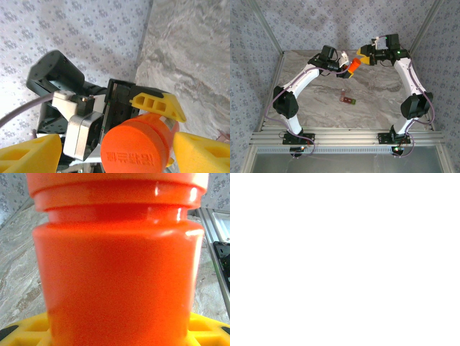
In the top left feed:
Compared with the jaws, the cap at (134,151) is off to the right.
